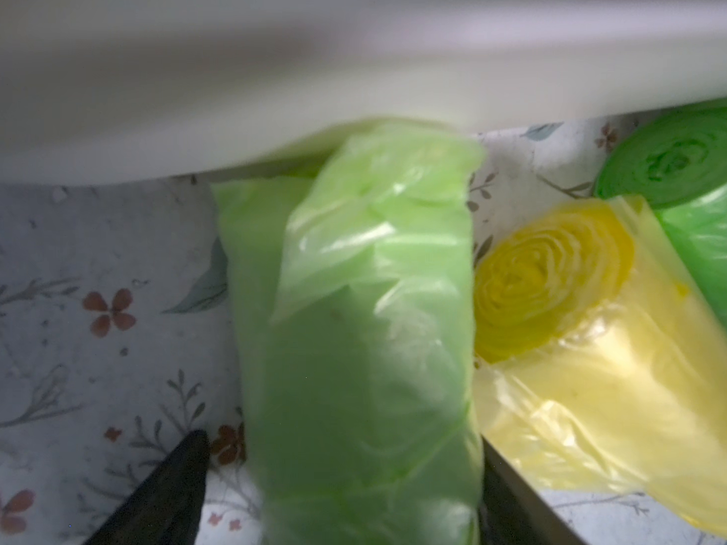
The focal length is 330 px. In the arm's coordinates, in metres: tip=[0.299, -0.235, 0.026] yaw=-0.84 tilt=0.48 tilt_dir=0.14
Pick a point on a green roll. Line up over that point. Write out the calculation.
Green roll: at (714, 167)
Spot straight below the gripper: (319, 424)
Gap right in the picture ≈ 0.109 m
Gap up in the picture ≈ 0.075 m
Picture right, in the arm's axes = (cos(yaw), sin(yaw)) = (cos(-0.84), sin(-0.84)) = (0.667, -0.745)
Picture up, in the arm's axes = (-sin(yaw), cos(yaw)) = (0.745, 0.667)
Move = gap right × picture right + gap up × picture up = 0.109 × (0.667, -0.745) + 0.075 × (0.745, 0.667) = (0.129, -0.031) m
Target = tip + move = (0.299, -0.235) + (0.129, -0.031) = (0.428, -0.266) m
Distance to move = √(0.129² + (-0.031)²) = 0.133 m
Lined up already (within 0.02 m)? 0.133 ≥ 0.02, so no
